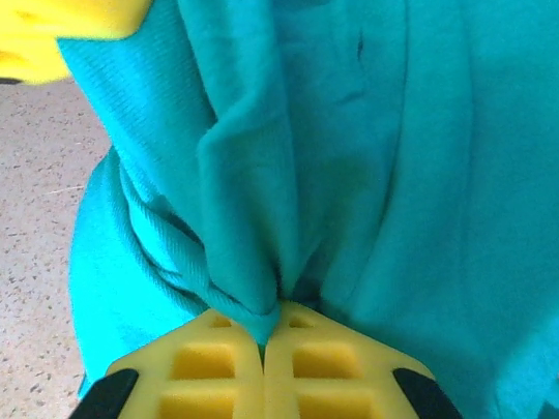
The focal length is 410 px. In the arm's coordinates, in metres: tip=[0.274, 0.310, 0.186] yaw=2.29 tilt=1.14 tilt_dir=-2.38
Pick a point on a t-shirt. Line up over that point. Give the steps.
T-shirt: at (422, 129)
Going straight down, the gripper lands at: (264, 325)
Error right in the image ~ 0.040 m
Error up in the image ~ 0.038 m
Image right, in the arm's axes = (cos(yaw), sin(yaw)) = (cos(2.29), sin(2.29)) = (-0.659, 0.752)
Image up, in the arm's axes = (-sin(yaw), cos(yaw)) = (-0.752, -0.659)
Move = error right * image right + error up * image up = 0.040 * (-0.659, 0.752) + 0.038 * (-0.752, -0.659) = (-0.055, 0.005) m
Target = tip + move = (0.274, 0.310) + (-0.055, 0.005) = (0.219, 0.315) m
Length of the move = sqrt((-0.055)**2 + 0.005**2) = 0.055 m
Already lined up (within 0.02 m)? 0.055 >= 0.02, so no
